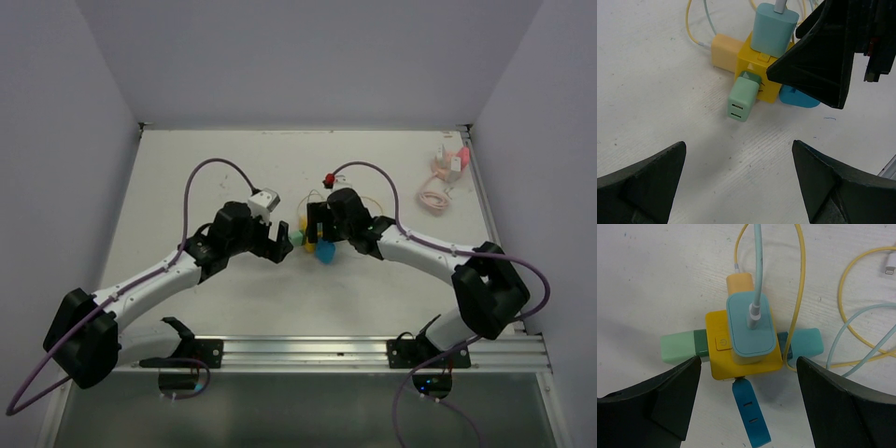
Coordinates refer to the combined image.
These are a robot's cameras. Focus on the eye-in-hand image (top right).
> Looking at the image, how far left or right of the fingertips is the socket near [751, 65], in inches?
Right 0.4 in
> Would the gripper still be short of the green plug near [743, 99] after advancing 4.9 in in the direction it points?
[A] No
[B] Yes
[A] No
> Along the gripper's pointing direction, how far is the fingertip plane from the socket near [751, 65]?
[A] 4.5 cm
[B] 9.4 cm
[B] 9.4 cm
